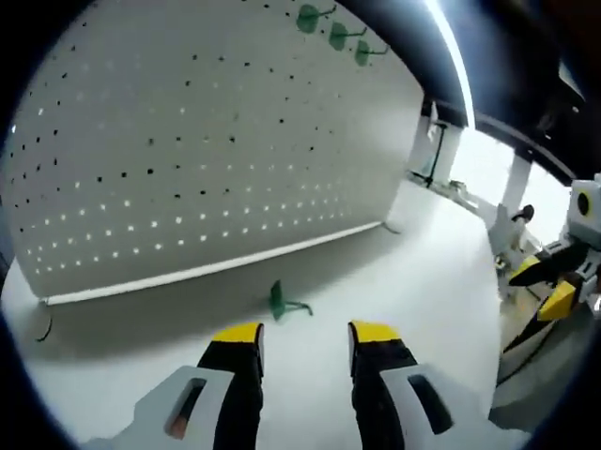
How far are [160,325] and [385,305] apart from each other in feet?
0.859

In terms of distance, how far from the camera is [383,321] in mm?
208

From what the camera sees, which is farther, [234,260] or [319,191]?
[319,191]

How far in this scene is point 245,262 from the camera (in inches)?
9.85

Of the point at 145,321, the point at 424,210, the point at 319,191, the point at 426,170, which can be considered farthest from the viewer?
the point at 426,170

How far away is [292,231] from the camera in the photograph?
0.283 metres

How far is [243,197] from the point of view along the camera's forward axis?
8.12 inches

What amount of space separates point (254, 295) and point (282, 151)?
163 mm

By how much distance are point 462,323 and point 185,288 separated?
1.257ft

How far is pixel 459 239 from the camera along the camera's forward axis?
1.779 ft

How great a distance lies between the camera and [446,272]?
0.333 meters

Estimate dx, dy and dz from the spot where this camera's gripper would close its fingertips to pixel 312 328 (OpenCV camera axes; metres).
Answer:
(0.011, 0.050, 0.061)

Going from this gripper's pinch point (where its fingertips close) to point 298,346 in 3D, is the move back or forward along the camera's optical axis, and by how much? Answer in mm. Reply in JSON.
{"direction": "forward", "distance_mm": 39}

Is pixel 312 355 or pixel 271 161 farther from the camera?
pixel 271 161

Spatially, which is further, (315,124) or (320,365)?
(315,124)

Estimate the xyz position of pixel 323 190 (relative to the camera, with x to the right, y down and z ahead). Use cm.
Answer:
(2.8, -5.6, 28.3)

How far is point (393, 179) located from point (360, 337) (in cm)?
42.1

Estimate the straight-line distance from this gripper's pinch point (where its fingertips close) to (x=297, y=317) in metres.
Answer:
0.082

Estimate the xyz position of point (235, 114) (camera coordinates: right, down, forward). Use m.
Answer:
(-0.063, -0.105, 0.153)

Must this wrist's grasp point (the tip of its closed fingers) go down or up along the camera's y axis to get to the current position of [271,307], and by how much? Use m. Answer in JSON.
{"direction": "down", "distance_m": 0.033}

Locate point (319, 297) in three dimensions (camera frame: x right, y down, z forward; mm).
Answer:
(19, 81, 227)

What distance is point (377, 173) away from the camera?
1.177ft

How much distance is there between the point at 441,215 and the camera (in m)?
0.790

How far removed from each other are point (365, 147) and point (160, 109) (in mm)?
289

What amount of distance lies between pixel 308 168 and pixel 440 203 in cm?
121.9

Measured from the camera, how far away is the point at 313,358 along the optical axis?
154 millimetres

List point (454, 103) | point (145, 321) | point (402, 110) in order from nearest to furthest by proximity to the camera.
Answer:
point (145, 321) → point (402, 110) → point (454, 103)
